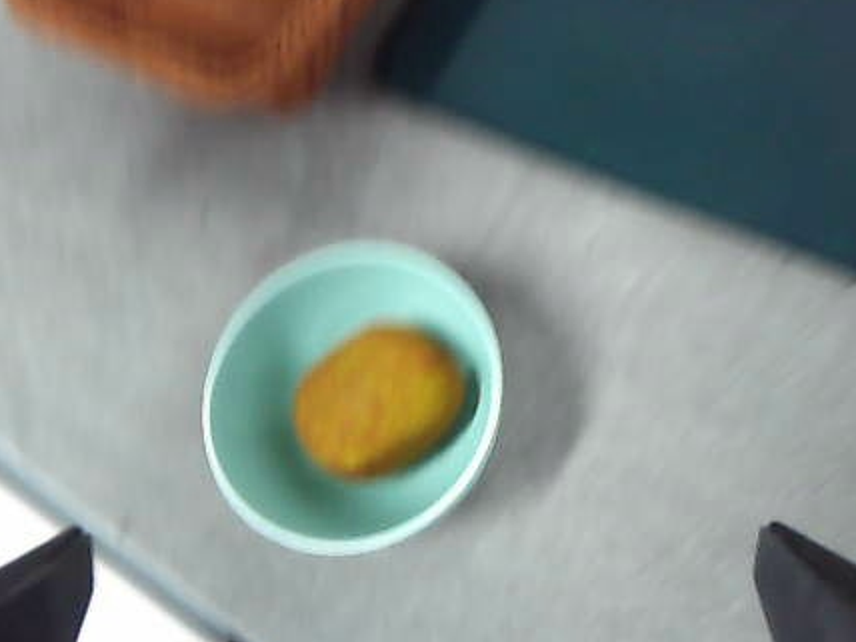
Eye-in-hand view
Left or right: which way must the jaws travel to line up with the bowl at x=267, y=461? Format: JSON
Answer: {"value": "left"}
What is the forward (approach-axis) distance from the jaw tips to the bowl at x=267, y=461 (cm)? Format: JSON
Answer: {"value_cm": 23}
